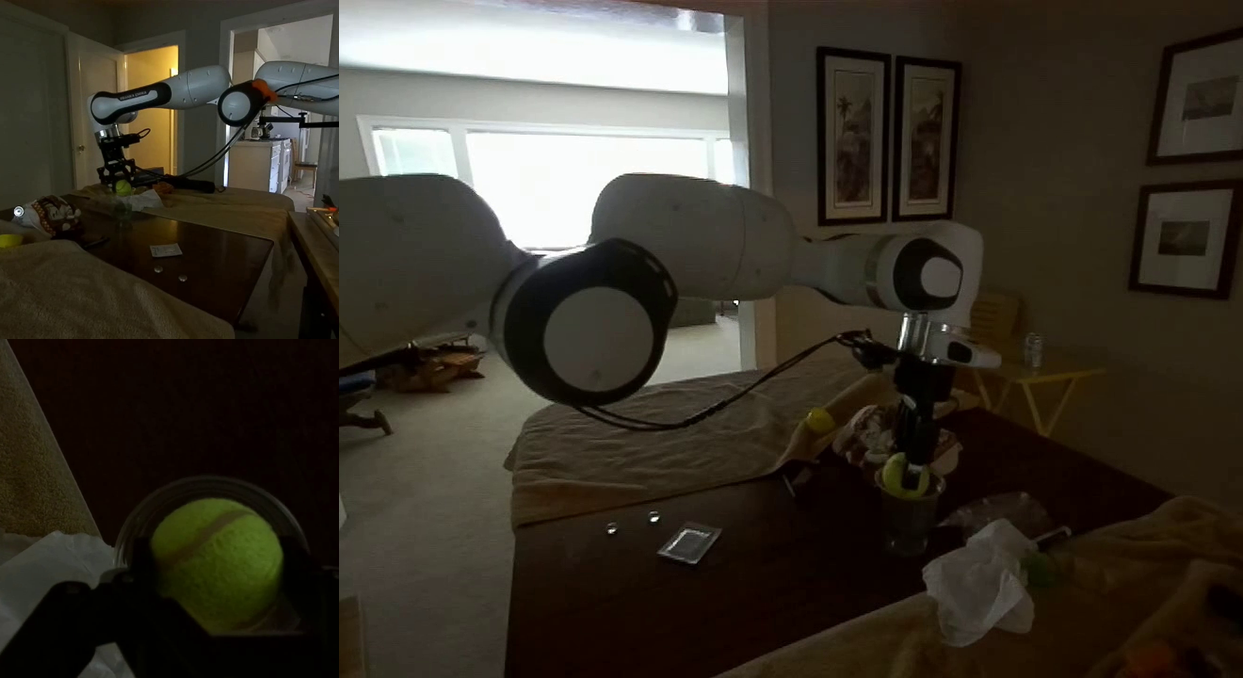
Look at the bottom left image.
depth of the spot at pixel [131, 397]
0.269 m.
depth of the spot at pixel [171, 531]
0.149 m.
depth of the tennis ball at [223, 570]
0.135 m.
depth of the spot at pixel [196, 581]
0.137 m.
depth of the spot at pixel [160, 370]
0.263 m.
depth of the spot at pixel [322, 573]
0.131 m.
